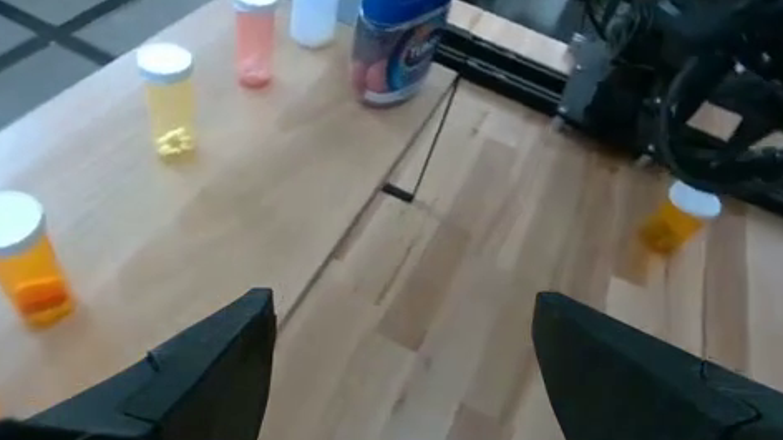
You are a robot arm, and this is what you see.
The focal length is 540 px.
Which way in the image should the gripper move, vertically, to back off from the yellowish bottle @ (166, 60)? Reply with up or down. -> Down
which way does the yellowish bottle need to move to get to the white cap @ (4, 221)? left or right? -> Left
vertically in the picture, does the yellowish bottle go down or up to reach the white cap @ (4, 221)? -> Down
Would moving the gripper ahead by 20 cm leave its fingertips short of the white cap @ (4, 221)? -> No
